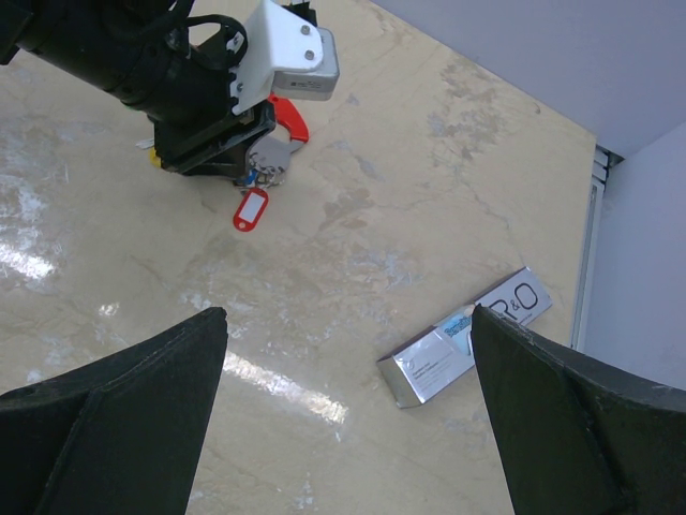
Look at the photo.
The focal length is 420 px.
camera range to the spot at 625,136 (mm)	609
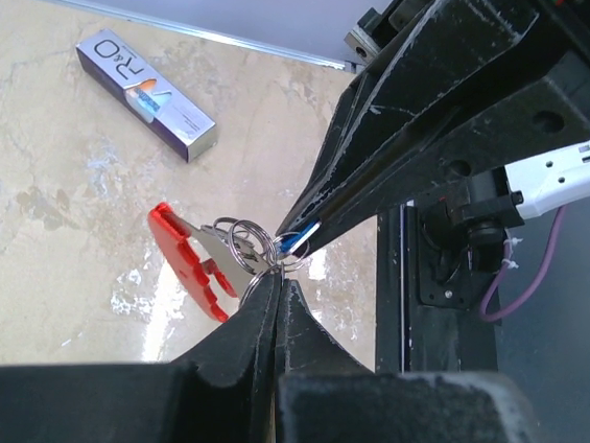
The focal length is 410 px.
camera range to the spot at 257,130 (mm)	539
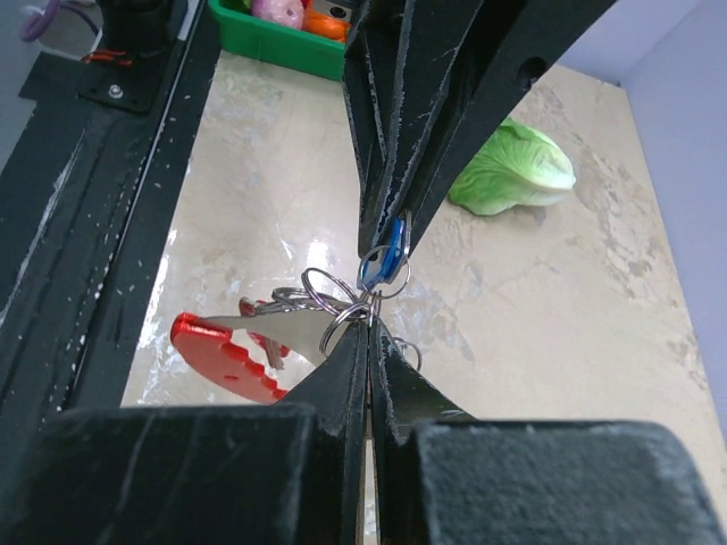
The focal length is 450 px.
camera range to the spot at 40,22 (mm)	481
